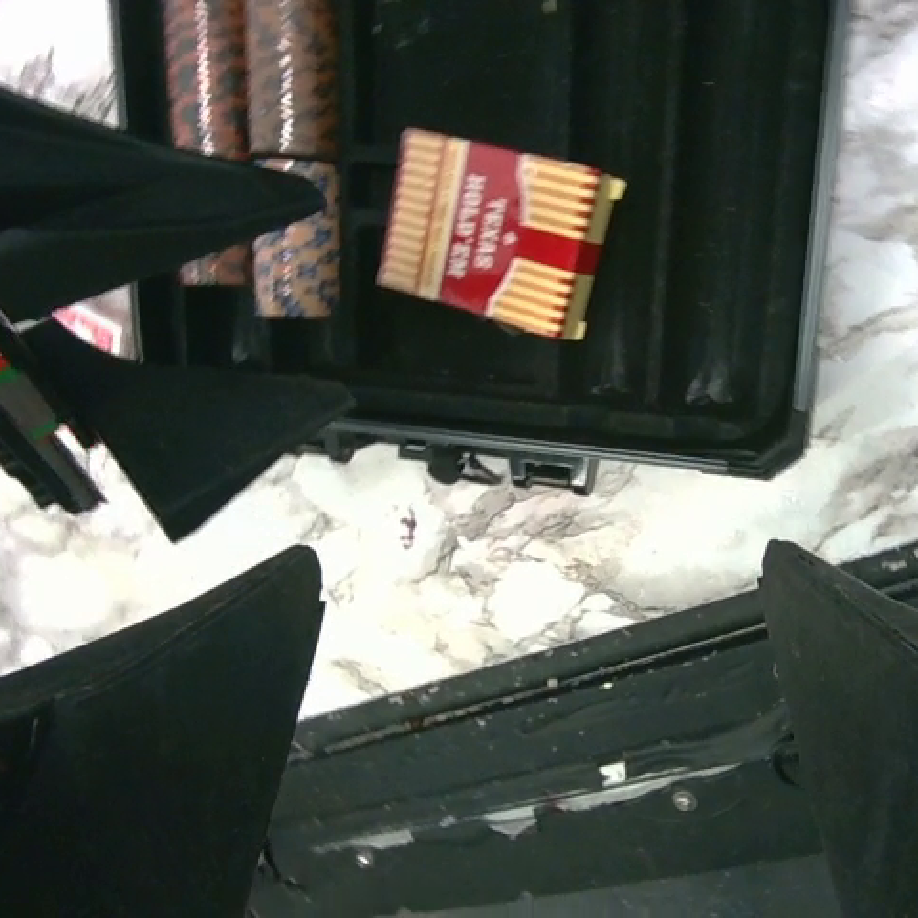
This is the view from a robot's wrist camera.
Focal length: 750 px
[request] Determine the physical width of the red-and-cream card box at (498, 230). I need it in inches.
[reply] I'd estimate 2.5 in.
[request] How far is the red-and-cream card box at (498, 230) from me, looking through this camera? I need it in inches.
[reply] 11.7 in.
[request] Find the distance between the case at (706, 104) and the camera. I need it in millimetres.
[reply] I'd estimate 292 mm.
